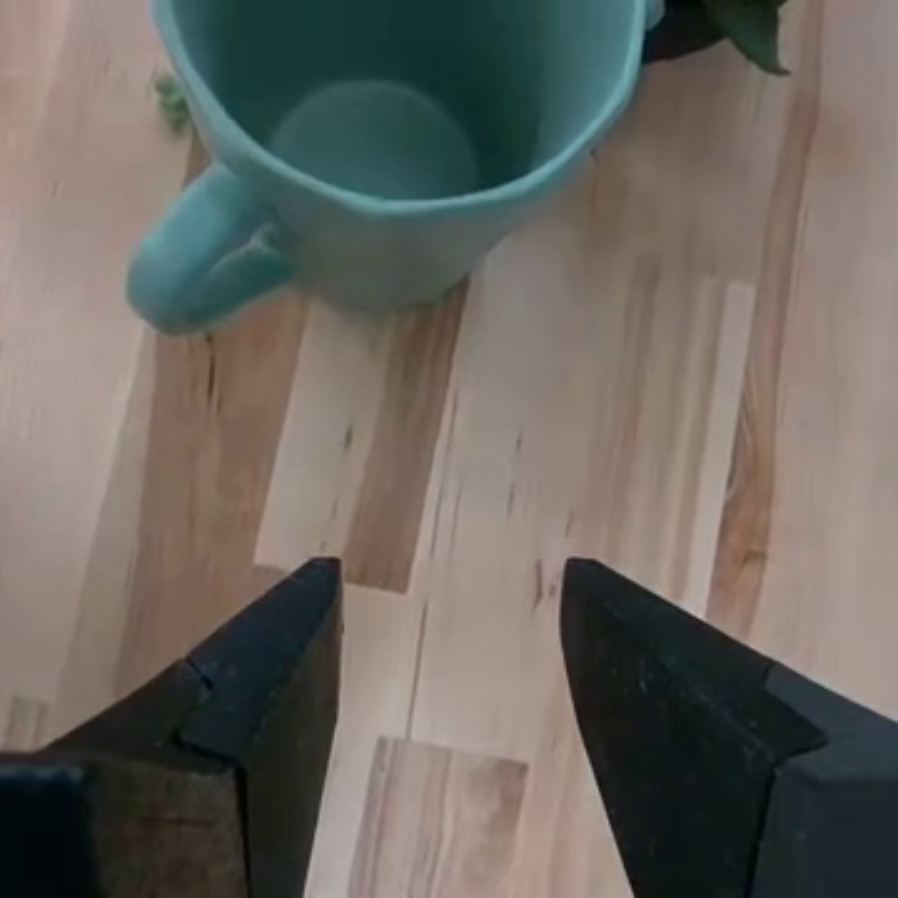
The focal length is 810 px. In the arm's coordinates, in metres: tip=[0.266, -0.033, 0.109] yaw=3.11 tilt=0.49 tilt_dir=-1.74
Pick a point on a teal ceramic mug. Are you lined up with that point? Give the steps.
Teal ceramic mug: pixel (382, 138)
Going straight down, the gripper lands at: (394, 582)
Error right in the picture ≈ -0.004 m
Error up in the picture ≈ 0.129 m
Picture right, in the arm's axes = (cos(yaw), sin(yaw)) = (cos(3.11), sin(3.11)) = (-1.000, 0.032)
Picture up, in the arm's axes = (-sin(yaw), cos(yaw)) = (-0.032, -1.000)
Move = error right × picture right + error up × picture up = -0.004 × (-1.000, 0.032) + 0.129 × (-0.032, -1.000) = (0.000, -0.129) m
New position = tip + move = (0.266, -0.033) + (0.000, -0.129) = (0.266, -0.162) m
Distance to move = √(0.000² + (-0.129)²) = 0.129 m
Lined up (within 0.02 m)? 0.129 ≥ 0.02, so no
